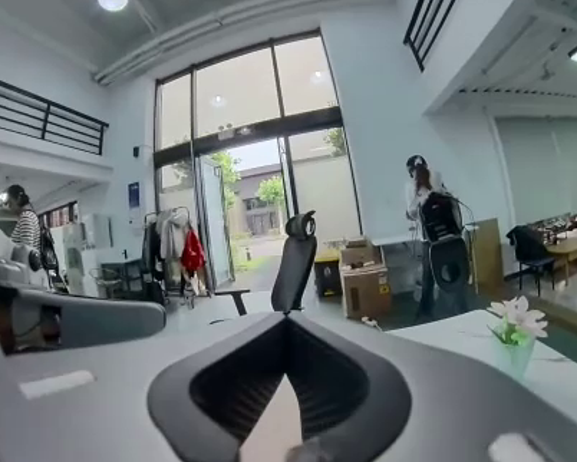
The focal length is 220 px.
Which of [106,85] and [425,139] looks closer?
[425,139]

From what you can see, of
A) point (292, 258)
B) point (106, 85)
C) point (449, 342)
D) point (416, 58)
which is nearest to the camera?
point (449, 342)

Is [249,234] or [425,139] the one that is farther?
[249,234]

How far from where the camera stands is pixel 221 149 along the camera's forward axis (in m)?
3.251

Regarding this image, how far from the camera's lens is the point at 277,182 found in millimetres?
3341

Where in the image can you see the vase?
(514, 355)

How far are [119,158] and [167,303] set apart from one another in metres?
2.753

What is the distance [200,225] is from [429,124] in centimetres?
367.6

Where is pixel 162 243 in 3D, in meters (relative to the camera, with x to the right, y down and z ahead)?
(-1.779, 0.203, 2.826)

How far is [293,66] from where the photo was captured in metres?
2.911

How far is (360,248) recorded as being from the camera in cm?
240.5

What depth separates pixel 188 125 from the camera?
3311 millimetres

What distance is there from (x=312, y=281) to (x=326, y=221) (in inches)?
34.15

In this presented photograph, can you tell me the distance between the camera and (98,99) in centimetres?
297.0

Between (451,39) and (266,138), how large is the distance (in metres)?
2.652

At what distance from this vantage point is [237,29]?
2.641 meters

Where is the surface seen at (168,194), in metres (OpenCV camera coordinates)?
(-2.098, -0.607, 3.446)

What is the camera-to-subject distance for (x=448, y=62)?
4.915 feet
